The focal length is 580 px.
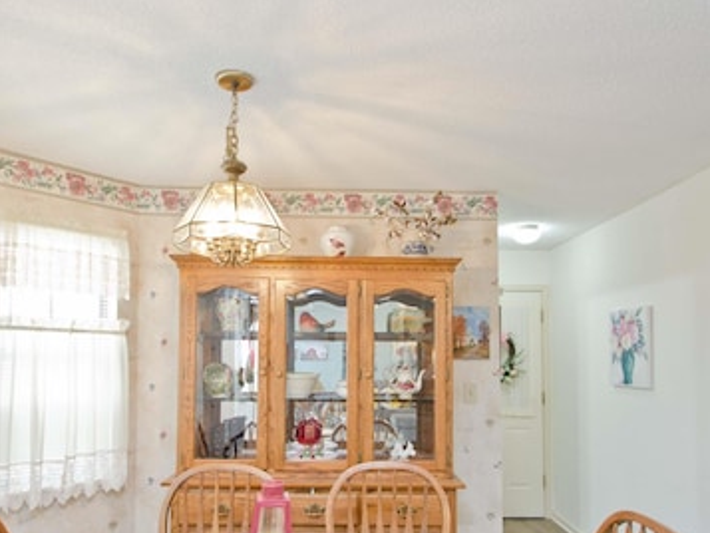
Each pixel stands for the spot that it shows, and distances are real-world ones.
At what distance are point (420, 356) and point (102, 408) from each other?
164 cm

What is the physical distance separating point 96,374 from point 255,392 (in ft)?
2.64

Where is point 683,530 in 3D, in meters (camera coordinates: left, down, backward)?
(-1.72, 1.38, -2.93)

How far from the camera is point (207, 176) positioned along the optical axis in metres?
3.06

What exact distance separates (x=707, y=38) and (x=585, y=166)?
1.12 meters

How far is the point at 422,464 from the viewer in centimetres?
285

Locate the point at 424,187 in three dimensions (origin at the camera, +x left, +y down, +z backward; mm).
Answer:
(-381, -418, -3258)

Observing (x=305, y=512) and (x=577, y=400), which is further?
(x=577, y=400)

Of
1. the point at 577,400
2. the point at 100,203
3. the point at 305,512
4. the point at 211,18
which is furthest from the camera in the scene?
the point at 577,400

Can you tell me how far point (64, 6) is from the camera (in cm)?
161

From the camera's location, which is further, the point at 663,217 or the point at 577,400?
the point at 577,400

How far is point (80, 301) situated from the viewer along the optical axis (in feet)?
9.38

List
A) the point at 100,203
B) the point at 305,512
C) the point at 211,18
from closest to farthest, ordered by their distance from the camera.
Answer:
the point at 211,18 → the point at 305,512 → the point at 100,203

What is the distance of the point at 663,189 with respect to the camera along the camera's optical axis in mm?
3280

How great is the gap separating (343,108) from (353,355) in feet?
4.01

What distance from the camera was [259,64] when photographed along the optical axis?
6.27 feet

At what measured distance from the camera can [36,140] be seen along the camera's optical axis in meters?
2.58

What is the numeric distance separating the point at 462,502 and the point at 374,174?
5.99 ft

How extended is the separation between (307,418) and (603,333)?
230cm

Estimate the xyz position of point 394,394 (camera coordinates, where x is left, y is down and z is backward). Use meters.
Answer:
(-0.20, 0.67, -2.94)

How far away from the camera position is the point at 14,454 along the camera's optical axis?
2.52 meters

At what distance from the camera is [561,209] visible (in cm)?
371

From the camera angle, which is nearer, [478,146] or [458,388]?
[478,146]
